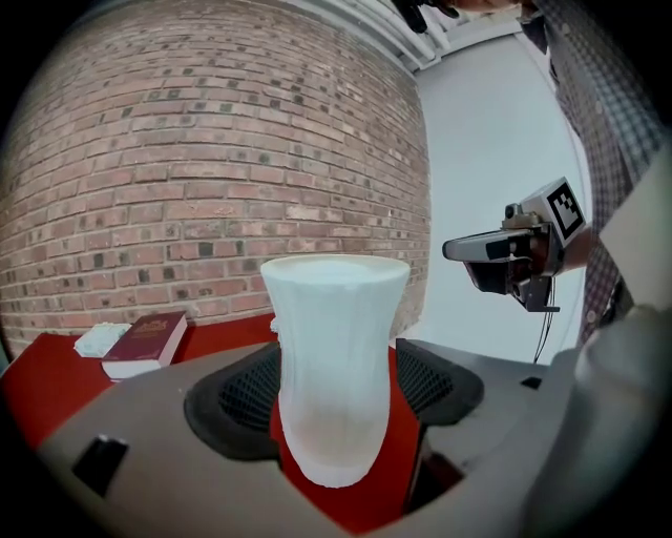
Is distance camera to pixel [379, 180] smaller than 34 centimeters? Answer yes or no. no
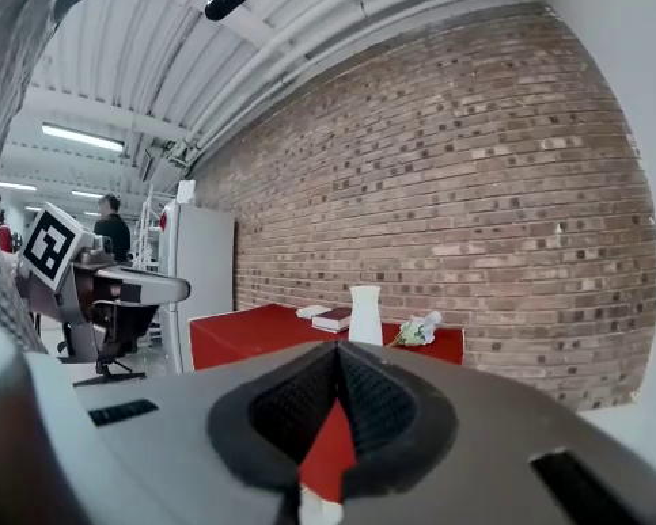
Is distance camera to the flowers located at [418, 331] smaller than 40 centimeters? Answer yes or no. no
